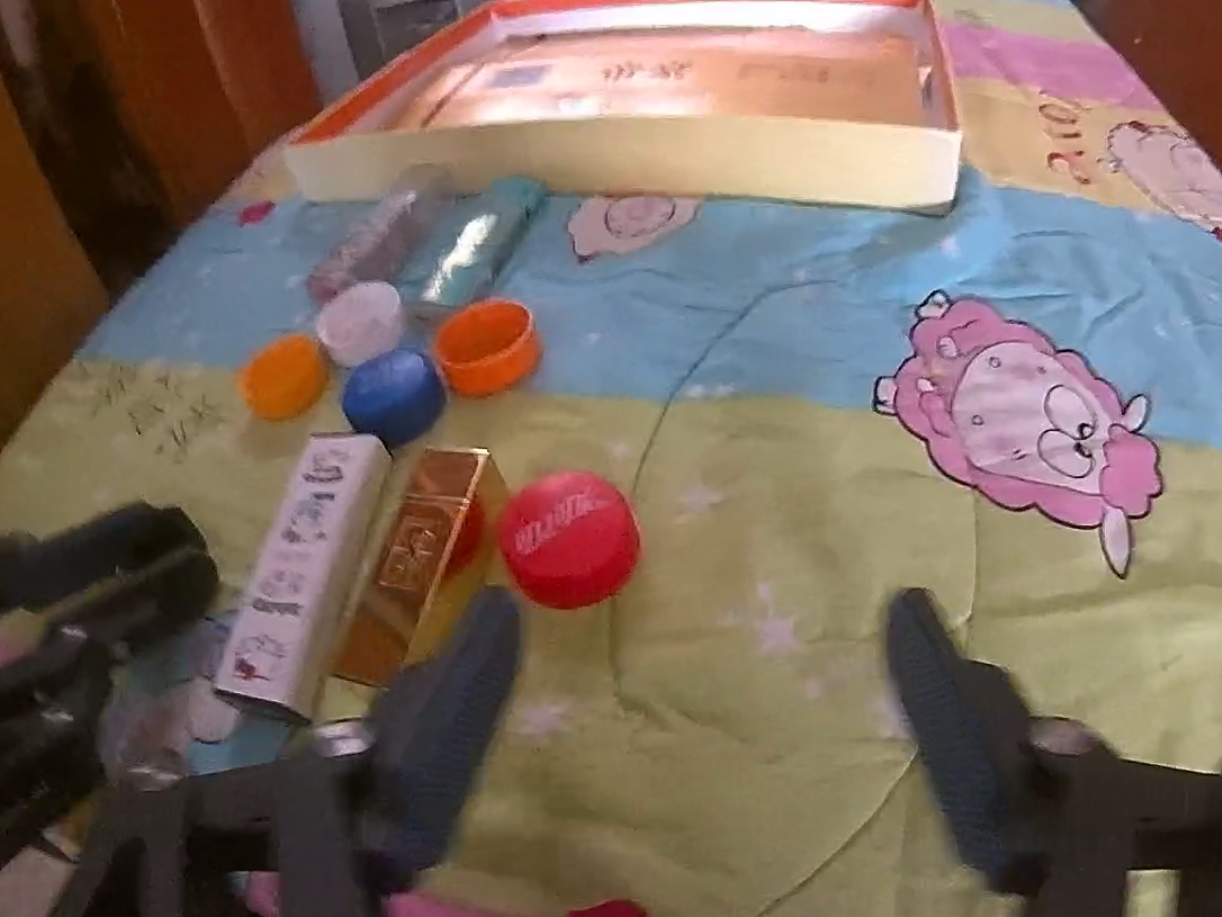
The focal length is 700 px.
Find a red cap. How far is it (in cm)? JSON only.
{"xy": [567, 533], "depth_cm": 14.1}
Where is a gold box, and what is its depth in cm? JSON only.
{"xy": [425, 556], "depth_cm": 13.5}
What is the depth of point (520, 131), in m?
0.243
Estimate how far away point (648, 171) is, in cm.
24.8
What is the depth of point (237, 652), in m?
0.125
